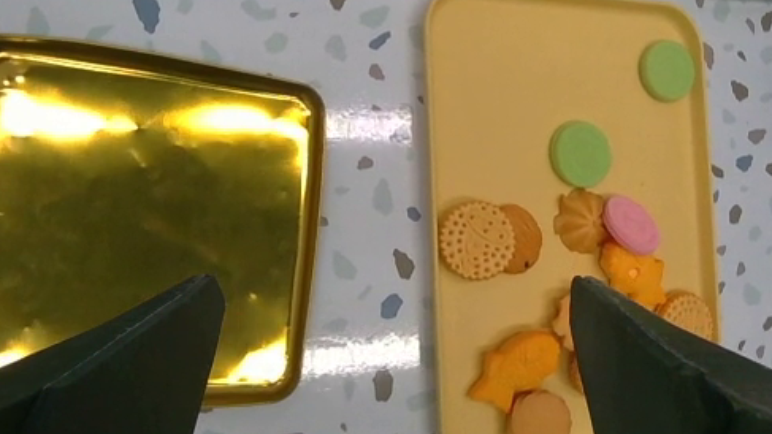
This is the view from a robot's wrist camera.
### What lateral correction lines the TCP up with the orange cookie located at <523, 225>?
right by 7.1 cm

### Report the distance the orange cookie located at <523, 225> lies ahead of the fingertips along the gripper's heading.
approximately 16.0 cm

